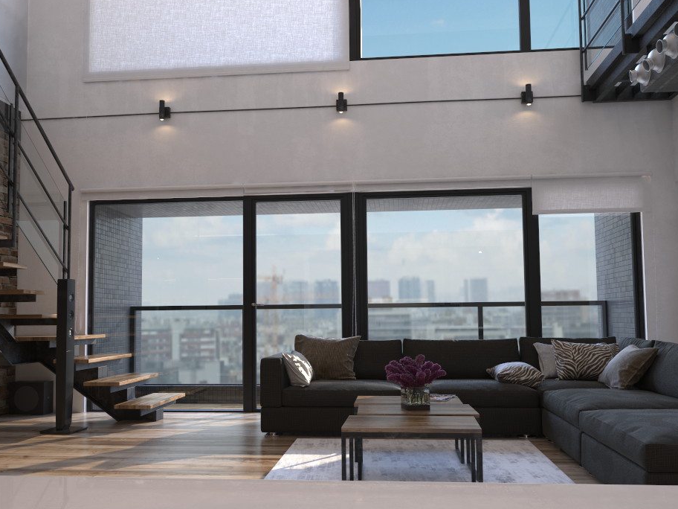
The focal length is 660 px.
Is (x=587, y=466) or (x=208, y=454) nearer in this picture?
(x=587, y=466)

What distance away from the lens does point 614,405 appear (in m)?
3.77

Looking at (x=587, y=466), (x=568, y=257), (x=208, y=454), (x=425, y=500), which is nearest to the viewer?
(x=425, y=500)

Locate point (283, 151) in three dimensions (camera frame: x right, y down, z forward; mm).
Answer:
(-526, -976, 6282)

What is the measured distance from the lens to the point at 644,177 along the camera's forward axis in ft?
19.6

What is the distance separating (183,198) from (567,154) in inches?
142

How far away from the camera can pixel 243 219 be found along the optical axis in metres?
6.30

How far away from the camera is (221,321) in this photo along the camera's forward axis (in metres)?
6.25

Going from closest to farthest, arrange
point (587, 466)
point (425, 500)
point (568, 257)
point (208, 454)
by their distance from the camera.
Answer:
1. point (425, 500)
2. point (587, 466)
3. point (208, 454)
4. point (568, 257)

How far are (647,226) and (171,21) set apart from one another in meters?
4.87

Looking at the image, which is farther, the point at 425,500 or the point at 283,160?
the point at 283,160

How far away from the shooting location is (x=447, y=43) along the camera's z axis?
631cm

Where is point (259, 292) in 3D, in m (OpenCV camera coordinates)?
(-0.75, 0.36, 6.26)

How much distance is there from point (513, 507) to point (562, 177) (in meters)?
5.82

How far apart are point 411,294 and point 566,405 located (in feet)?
7.54

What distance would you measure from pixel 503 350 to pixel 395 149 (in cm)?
209

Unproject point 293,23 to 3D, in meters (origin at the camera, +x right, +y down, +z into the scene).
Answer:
(-0.44, -2.21, 6.38)

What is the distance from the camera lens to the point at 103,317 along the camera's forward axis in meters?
6.35

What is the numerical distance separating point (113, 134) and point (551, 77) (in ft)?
13.8

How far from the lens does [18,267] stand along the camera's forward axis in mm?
4844

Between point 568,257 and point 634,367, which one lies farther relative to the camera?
point 568,257

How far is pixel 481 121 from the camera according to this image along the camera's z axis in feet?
20.2

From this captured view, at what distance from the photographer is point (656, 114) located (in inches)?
237
